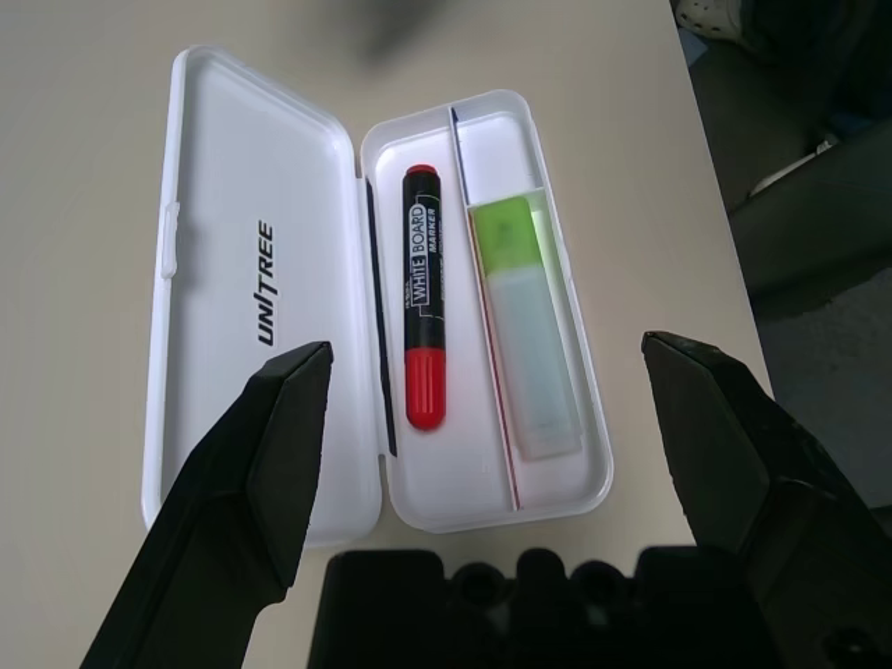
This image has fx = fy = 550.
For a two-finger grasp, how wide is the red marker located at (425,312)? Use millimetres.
17 millimetres
